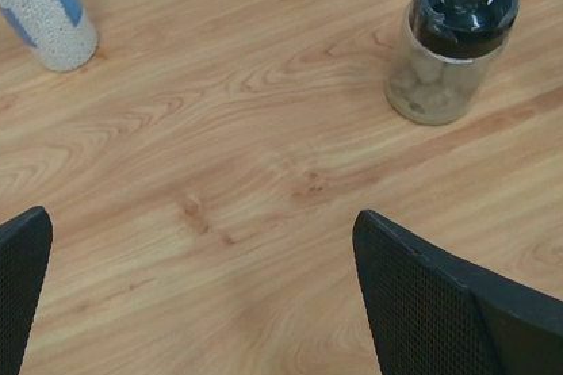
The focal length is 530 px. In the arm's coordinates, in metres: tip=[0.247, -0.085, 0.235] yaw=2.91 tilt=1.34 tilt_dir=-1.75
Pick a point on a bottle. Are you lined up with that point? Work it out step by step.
Bottle: at (462, 11)
Going straight down, the gripper lands at: (267, 337)
Offset right in the picture ≈ 0.126 m
Offset up in the picture ≈ 0.157 m
Picture right, in the arm's axes = (cos(yaw), sin(yaw)) = (cos(2.91), sin(2.91)) = (-0.973, 0.230)
Picture up, in the arm's axes = (-sin(yaw), cos(yaw)) = (-0.230, -0.973)
Move = offset right · picture right + offset up · picture up = 0.126 · (-0.973, 0.230) + 0.157 · (-0.230, -0.973) = (-0.159, -0.124) m
New position = tip + move = (0.247, -0.085) + (-0.159, -0.124) = (0.088, -0.209) m
Distance to move = √((-0.159)² + (-0.124)²) = 0.202 m
Lined up (within 0.02 m)? 0.202 ≥ 0.02, so no
